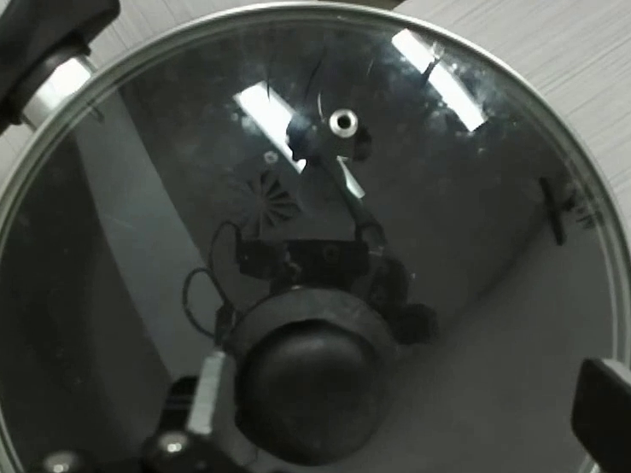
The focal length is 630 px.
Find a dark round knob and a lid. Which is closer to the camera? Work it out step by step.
Dark round knob: pixel (311, 411), depth ≈ 19.7 cm
Lid: pixel (306, 148), depth ≈ 22.1 cm
Compare the depths: 19.7 < 22.1
Closer: dark round knob
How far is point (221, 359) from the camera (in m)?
0.152
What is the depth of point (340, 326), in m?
0.199
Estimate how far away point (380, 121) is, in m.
0.218
